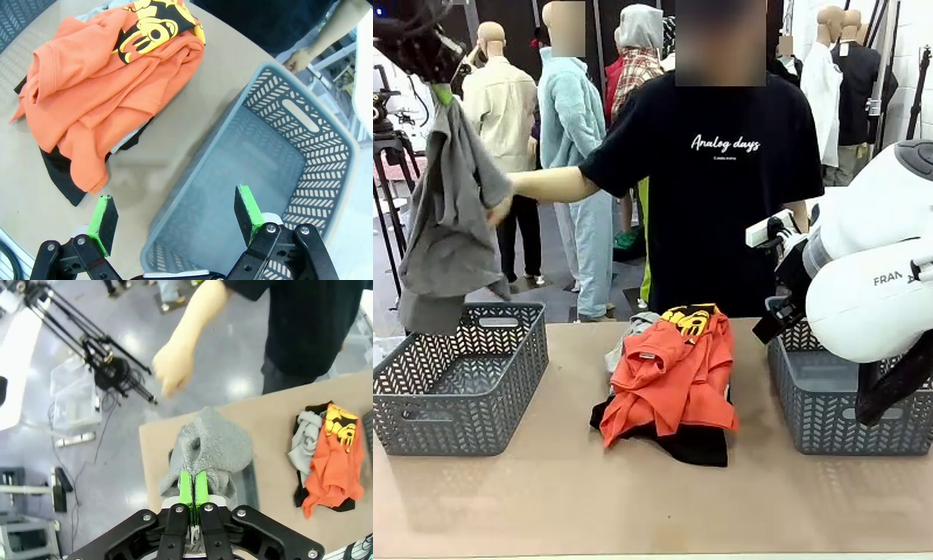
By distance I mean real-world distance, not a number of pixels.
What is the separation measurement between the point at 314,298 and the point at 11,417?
154.6cm

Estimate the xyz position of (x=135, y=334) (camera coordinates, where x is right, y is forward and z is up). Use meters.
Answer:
(-0.520, 2.014, 0.874)

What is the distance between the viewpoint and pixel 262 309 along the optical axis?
1767 millimetres

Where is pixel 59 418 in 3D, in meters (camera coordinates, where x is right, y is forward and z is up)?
(-1.291, 1.887, 0.018)

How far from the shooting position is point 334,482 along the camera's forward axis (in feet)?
1.468

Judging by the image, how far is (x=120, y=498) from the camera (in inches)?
63.73

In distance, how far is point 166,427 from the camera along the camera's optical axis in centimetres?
73.1

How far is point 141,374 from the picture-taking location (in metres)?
1.869

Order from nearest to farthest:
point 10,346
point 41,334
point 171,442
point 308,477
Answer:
point 308,477, point 171,442, point 10,346, point 41,334

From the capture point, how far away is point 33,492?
1.547 metres

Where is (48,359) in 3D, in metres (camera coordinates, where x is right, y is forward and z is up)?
(-1.861, 2.362, 0.813)

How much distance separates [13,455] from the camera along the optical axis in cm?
210.3

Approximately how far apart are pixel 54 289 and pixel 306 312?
4.368 m

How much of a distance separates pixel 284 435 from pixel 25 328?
1.894m

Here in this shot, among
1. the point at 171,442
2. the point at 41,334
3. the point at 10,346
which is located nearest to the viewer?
the point at 171,442

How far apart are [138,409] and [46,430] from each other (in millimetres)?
805

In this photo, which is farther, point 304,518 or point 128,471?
point 128,471

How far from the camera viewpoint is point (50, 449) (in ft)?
6.354

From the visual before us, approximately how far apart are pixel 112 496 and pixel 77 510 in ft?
1.455

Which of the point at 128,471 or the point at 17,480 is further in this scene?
the point at 17,480

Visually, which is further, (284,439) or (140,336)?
(140,336)

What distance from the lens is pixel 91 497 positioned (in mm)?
1680

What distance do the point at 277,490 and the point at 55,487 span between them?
1971 mm
